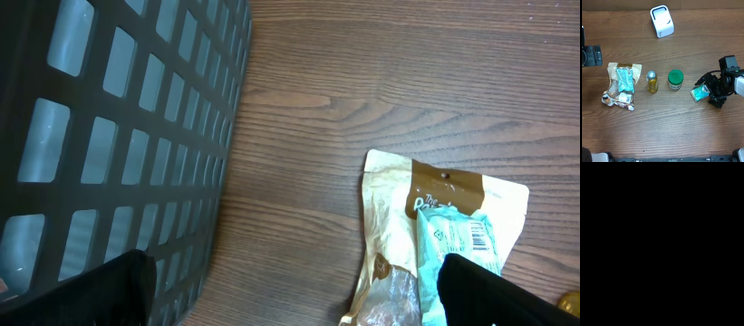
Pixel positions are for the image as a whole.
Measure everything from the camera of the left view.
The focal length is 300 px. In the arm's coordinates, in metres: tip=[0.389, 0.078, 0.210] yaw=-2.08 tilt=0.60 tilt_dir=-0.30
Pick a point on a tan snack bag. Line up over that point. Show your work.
Tan snack bag: pixel (399, 227)
Spot straight below the gripper: (318, 222)
Error right in the image: about 0.073 m
Error up in the image: about -0.001 m
Image right, in the arm's axes = (cos(yaw), sin(yaw)) = (cos(-2.08), sin(-2.08)) = (-0.487, -0.873)
Image up, in the arm's axes = (-sin(yaw), cos(yaw)) = (0.873, -0.487)
Move = error right * image right + error up * image up = 0.073 * (-0.487, -0.873) + (-0.001) * (0.873, -0.487) = (-0.036, -0.063) m
Target = tip + move = (0.389, 0.078) + (-0.036, -0.063) = (0.353, 0.015) m
Length of the move = sqrt((-0.036)^2 + (-0.063)^2) = 0.073 m
Lined up to begin with (within 0.02 m)? 0.073 >= 0.02, so no
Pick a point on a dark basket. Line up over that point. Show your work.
Dark basket: pixel (110, 146)
Spot straight below the gripper: (318, 222)
Error right in the image: about -0.073 m
Error up in the image: about 0.043 m
Image right, in the arm's axes = (cos(yaw), sin(yaw)) = (cos(-2.08), sin(-2.08)) = (-0.487, -0.873)
Image up, in the arm's axes = (-sin(yaw), cos(yaw)) = (0.873, -0.487)
Move = error right * image right + error up * image up = -0.073 * (-0.487, -0.873) + 0.043 * (0.873, -0.487) = (0.073, 0.043) m
Target = tip + move = (0.389, 0.078) + (0.073, 0.043) = (0.462, 0.121) m
Length of the move = sqrt(0.073^2 + 0.043^2) = 0.085 m
Lined up to begin with (within 0.02 m)? 0.085 >= 0.02, so no
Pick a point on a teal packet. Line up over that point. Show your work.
Teal packet: pixel (462, 239)
Spot straight below the gripper: (318, 222)
Error right in the image: about 0.123 m
Error up in the image: about -0.009 m
Image right, in the arm's axes = (cos(yaw), sin(yaw)) = (cos(-2.08), sin(-2.08)) = (-0.487, -0.873)
Image up, in the arm's axes = (-sin(yaw), cos(yaw)) = (0.873, -0.487)
Move = error right * image right + error up * image up = 0.123 * (-0.487, -0.873) + (-0.009) * (0.873, -0.487) = (-0.068, -0.103) m
Target = tip + move = (0.389, 0.078) + (-0.068, -0.103) = (0.321, -0.025) m
Length of the move = sqrt((-0.068)^2 + (-0.103)^2) = 0.123 m
Lined up to begin with (within 0.02 m)? 0.123 >= 0.02, so no
